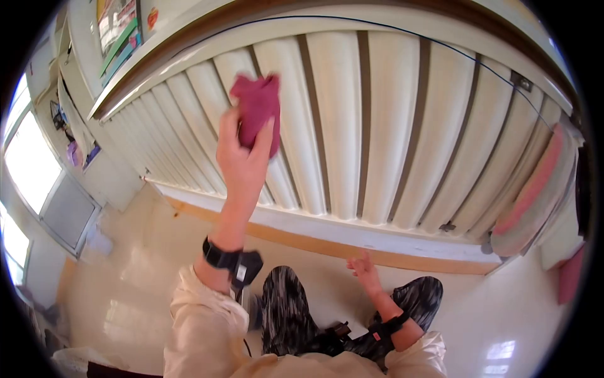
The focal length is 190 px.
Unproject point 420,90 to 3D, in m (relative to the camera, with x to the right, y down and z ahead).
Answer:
(0.179, -0.144, 0.207)

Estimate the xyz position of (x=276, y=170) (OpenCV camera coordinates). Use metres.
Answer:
(-0.047, -0.050, 0.473)

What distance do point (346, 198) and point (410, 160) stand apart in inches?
7.49

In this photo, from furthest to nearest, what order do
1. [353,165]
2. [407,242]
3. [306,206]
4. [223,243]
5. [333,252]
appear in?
[333,252] > [407,242] > [306,206] > [353,165] > [223,243]

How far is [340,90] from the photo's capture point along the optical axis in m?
0.260

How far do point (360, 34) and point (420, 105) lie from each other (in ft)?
0.442

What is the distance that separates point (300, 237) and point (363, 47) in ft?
2.488

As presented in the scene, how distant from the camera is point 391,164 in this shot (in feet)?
1.081

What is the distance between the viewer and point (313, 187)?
47.1cm

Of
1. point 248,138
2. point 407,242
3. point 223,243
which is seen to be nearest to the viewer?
point 248,138

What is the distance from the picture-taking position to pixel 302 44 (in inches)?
8.61

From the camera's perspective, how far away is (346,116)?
0.958 feet

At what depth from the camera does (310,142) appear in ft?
1.189

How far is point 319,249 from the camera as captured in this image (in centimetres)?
85.4

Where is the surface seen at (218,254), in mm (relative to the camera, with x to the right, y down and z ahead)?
(-113, 93, 260)

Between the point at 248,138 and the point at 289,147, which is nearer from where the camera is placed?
the point at 248,138

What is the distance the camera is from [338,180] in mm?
421

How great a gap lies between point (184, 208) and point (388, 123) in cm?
158.4

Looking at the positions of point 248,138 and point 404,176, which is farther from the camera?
point 404,176

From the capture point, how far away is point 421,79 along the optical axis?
194 mm

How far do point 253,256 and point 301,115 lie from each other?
24.3 centimetres

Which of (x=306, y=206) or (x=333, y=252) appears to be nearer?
(x=306, y=206)

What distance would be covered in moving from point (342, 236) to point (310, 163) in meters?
0.551
